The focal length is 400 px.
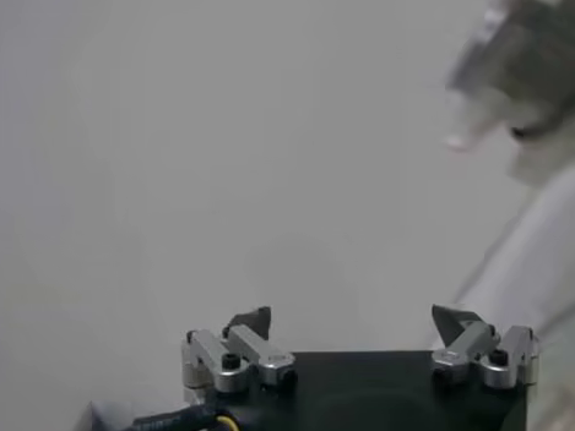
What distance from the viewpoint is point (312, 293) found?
0.677 meters

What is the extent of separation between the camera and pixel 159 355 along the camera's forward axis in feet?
2.479

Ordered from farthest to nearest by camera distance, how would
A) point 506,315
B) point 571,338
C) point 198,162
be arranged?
point 198,162 → point 506,315 → point 571,338

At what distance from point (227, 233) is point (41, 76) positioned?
409 millimetres

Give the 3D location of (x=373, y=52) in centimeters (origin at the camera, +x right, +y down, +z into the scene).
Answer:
(13.3, -25.2, 61.0)

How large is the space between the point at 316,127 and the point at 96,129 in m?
0.378

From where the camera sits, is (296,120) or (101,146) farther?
(101,146)

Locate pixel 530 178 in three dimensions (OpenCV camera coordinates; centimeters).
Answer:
(18.6, -2.9, 29.0)

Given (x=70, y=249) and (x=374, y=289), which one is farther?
(x=70, y=249)

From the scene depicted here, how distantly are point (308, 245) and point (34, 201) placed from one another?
49.7 centimetres

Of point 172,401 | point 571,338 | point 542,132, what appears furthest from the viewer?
point 172,401

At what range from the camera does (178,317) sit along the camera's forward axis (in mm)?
738

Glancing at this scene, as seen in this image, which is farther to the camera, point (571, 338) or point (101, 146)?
point (101, 146)

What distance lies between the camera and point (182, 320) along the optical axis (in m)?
0.737

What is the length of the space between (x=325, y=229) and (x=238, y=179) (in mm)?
167

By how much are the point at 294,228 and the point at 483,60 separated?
0.458 metres

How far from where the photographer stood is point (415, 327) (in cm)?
64.4

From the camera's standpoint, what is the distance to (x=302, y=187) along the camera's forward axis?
2.169 ft

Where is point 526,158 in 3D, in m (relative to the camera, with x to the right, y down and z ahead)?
(0.187, -0.045, 0.296)

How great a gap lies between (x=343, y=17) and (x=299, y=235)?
34.9 cm

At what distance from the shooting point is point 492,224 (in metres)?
0.601

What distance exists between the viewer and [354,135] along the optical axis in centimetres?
63.2

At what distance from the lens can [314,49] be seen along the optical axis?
630mm
